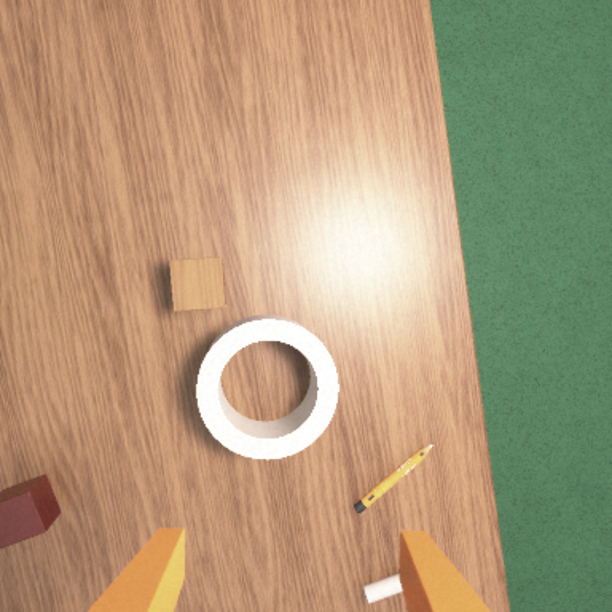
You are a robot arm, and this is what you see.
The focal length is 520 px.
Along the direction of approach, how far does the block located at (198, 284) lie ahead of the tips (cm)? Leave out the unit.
25.9

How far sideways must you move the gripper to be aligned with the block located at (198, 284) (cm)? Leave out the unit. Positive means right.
-7.3

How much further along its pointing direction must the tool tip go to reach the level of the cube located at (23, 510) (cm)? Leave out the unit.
23.9

